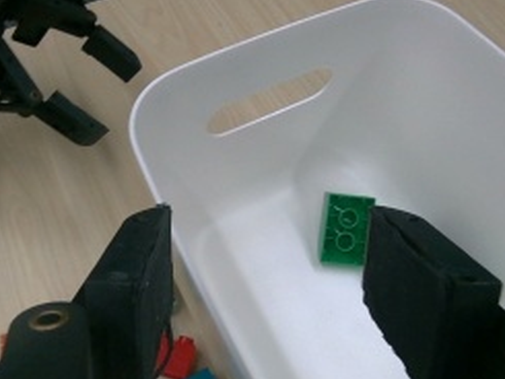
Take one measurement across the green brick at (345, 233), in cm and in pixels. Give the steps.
Physical span ≈ 4.9 cm
Opposite edges: (342, 267), (350, 195)
Apparent span = sqrt((350 - 342)^2 + (267 - 195)^2) = 72 px
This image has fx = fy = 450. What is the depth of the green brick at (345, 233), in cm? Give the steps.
Depth = focal length * physical span / apparent span = 450 * 4.9 / 72 = 30.6 cm
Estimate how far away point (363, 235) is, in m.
0.303
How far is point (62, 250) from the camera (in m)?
0.325
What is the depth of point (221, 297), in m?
0.304
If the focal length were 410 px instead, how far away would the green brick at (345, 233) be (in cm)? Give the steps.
Depth = focal length * physical span / apparent span = 410 * 4.9 / 72 = 27.9 cm
